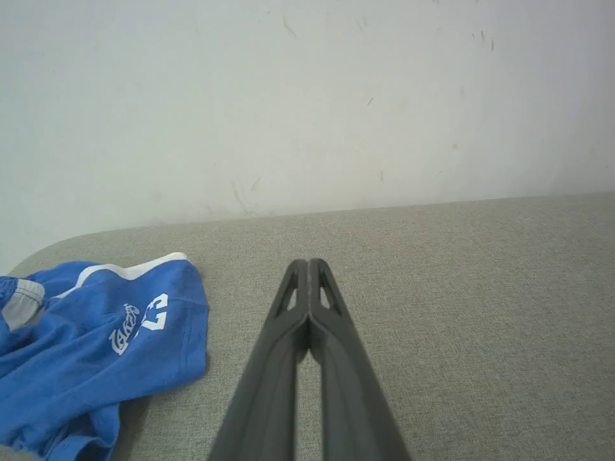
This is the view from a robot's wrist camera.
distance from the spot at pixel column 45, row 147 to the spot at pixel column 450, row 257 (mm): 628
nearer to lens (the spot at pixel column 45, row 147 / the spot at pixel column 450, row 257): spot at pixel column 450, row 257
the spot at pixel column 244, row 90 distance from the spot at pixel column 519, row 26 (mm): 409
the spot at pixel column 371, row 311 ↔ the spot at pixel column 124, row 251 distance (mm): 328
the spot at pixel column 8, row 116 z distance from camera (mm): 471
